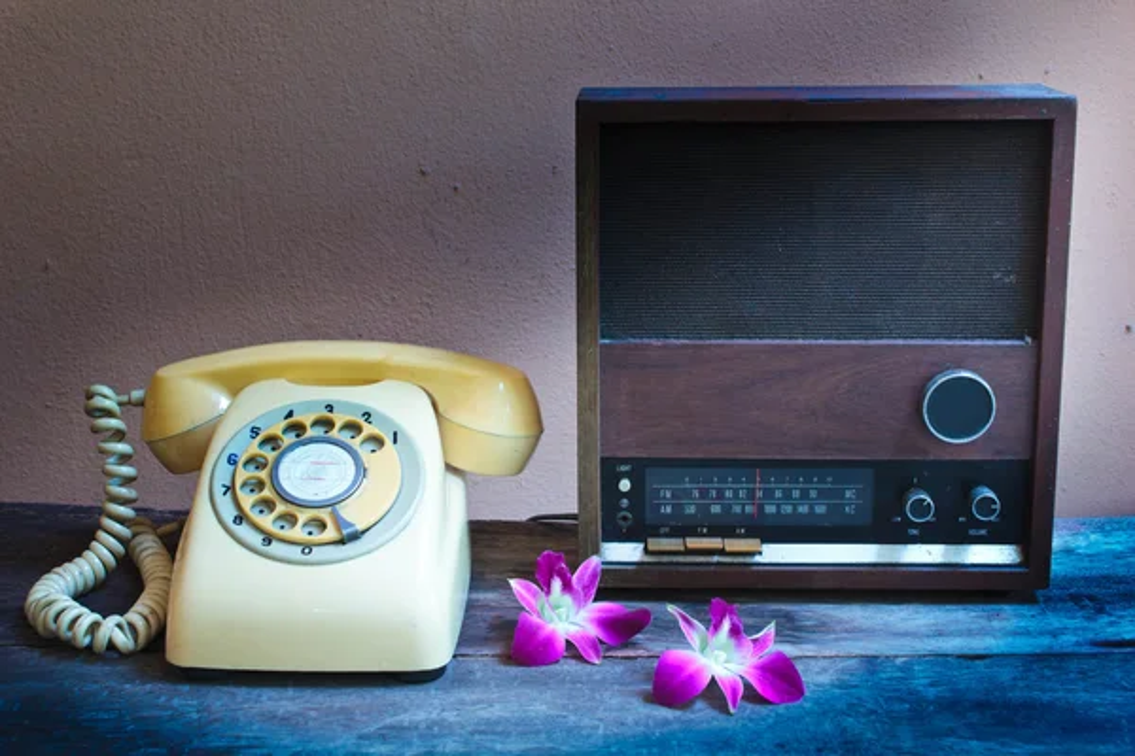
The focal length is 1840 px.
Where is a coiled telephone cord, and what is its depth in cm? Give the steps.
Pixel: (108, 550)
Edges: (97, 652), (125, 395)
Size in the image = √((125 − 97)² + (652 − 395)²) = 259 px
Real size ≈ 15.5 cm
Distance = focal length × real size ÷ size in the image = 1840 × 15.5 ÷ 259 = 110.1 cm
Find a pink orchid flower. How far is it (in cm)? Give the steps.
Pixel: (725, 662)
Edges: (661, 656), (799, 671)
Size in the image = √((799 − 661)² + (671 − 656)²) = 139 px
Real size ≈ 7.5 cm
Distance = focal length × real size ÷ size in the image = 1840 × 7.5 ÷ 139 = 99.3 cm
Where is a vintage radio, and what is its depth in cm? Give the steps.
Pixel: (820, 335)
Edges: (778, 584), (861, 89)
Size in the image = √((861 − 778)² + (584 − 89)²) = 502 px
Real size ≈ 28.9 cm
Distance = focal length × real size ÷ size in the image = 1840 × 28.9 ÷ 502 = 105.9 cm
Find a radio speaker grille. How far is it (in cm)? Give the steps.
Pixel: (821, 231)
Edges: (598, 235), (1045, 227)
Size in the image = √((1045 − 598)² + (235 − 227)²) = 447 px
Real size ≈ 25.5 cm
Distance = focal length × real size ÷ size in the image = 1840 × 25.5 ÷ 447 = 105.0 cm
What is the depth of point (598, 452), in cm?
106.9
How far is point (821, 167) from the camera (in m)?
1.04
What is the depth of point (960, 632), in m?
1.05
